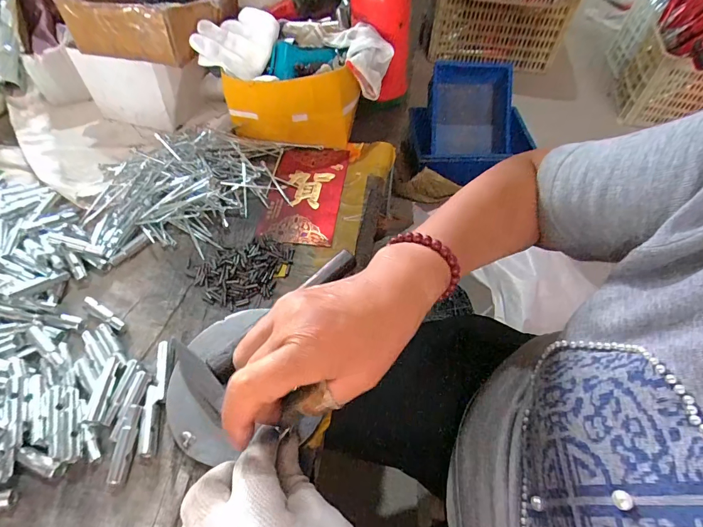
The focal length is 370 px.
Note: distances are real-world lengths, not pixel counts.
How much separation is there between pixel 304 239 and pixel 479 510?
0.306 m

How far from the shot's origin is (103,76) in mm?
487

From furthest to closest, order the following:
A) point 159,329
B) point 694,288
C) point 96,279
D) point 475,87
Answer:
point 475,87 → point 96,279 → point 159,329 → point 694,288

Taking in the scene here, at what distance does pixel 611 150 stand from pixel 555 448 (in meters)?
0.228

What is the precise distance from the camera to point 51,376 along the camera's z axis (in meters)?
0.304

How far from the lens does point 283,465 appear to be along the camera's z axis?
0.238 m

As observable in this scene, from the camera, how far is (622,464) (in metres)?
0.224

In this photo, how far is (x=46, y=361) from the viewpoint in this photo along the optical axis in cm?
30.6

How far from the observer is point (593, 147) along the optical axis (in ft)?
1.022

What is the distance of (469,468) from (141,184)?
0.460 meters

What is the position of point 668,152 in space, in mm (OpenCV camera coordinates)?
(212, -74, 250)

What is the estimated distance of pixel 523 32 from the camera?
6.236ft

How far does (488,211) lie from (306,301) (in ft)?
0.629

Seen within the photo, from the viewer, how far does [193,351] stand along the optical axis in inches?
12.21

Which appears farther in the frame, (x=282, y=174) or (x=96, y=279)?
(x=282, y=174)

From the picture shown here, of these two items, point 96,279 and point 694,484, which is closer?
point 694,484

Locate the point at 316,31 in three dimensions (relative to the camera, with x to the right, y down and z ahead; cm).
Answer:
(-4.8, -31.3, 50.6)

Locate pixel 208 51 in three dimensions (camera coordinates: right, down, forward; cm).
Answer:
(-16.8, -25.0, 44.1)

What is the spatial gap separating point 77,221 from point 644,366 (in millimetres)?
534

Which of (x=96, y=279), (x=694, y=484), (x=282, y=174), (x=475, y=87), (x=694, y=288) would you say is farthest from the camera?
(x=475, y=87)

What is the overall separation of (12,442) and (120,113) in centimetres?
44.1

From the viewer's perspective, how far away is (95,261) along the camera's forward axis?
37.9 cm

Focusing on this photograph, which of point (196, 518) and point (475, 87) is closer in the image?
point (196, 518)
